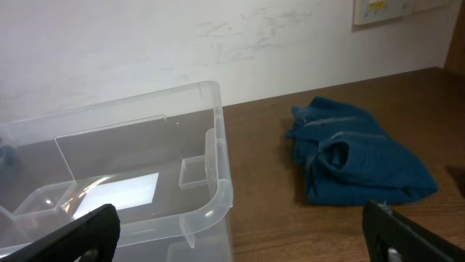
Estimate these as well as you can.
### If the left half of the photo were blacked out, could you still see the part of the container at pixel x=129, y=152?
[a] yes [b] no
[b] no

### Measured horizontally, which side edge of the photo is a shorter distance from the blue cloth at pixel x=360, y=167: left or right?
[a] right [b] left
[a] right

